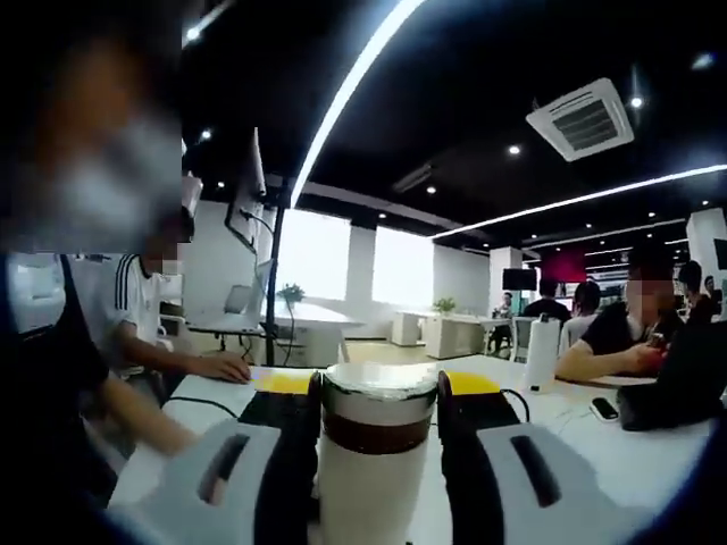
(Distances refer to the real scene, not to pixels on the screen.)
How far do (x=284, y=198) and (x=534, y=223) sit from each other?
5.454 metres

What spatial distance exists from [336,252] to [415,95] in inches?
140.72

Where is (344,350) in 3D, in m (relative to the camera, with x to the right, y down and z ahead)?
(-0.302, 0.799, 2.107)

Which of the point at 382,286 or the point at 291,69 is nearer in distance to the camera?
the point at 291,69

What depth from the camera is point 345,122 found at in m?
2.536

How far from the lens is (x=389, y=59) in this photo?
5.126ft

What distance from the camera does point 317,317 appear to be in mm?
2341

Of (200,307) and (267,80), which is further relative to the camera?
(200,307)

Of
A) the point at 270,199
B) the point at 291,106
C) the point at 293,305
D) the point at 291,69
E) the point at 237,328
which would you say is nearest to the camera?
the point at 237,328

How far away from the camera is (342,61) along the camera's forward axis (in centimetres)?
159.9

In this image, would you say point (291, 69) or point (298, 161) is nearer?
point (291, 69)

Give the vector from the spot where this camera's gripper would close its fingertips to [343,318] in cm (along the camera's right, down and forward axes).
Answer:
(-37.6, 53.4, 240.4)

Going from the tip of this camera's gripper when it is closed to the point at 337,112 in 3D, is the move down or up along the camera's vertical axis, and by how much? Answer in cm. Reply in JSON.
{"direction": "up", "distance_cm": 145.3}

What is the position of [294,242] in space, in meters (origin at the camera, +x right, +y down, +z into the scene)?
(-1.656, -0.434, 4.605)

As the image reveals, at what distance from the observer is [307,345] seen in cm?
263.0

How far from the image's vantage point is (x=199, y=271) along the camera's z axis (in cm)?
357.1

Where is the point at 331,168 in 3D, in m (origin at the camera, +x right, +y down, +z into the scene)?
(-0.757, -1.563, 3.663)

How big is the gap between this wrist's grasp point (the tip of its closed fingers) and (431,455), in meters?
0.322

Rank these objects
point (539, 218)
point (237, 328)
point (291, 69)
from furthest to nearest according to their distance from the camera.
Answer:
point (539, 218) → point (291, 69) → point (237, 328)

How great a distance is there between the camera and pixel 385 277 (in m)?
5.417

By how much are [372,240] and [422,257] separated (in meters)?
1.402

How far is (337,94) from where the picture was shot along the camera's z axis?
5.386 ft

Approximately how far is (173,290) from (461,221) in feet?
18.308

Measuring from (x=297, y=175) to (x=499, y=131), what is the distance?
311.0cm

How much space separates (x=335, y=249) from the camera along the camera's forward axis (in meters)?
5.009

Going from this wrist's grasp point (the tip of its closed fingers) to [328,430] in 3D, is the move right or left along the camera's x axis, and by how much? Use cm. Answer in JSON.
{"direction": "left", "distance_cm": 3.4}

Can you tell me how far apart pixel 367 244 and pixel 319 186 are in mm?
1807
